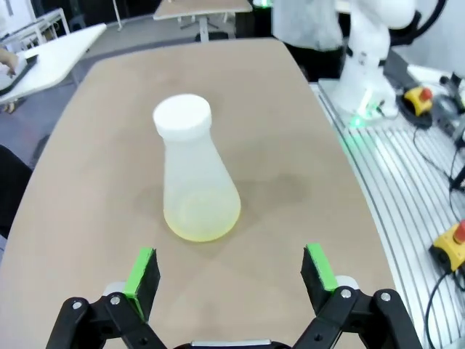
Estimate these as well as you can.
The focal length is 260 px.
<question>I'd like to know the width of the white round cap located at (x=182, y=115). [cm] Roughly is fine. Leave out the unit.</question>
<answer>5</answer>
